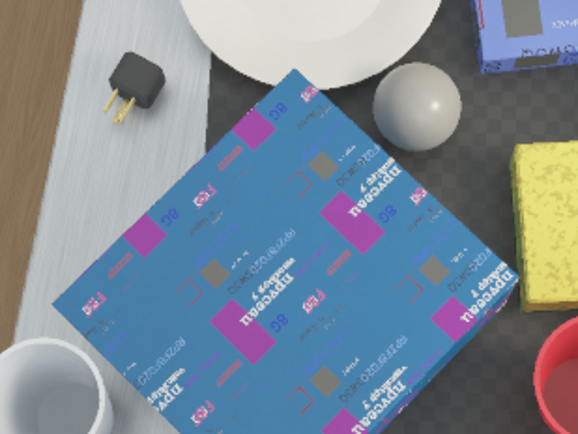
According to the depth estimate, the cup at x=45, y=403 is 95.7 cm from the camera.
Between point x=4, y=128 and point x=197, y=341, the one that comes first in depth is point x=197, y=341.
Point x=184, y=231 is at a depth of 88.8 cm.
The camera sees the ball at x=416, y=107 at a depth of 93.8 cm.
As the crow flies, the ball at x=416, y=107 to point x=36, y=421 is 31.2 cm.
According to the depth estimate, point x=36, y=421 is 95.2 cm from the camera.
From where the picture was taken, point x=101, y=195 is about 99.2 cm away.
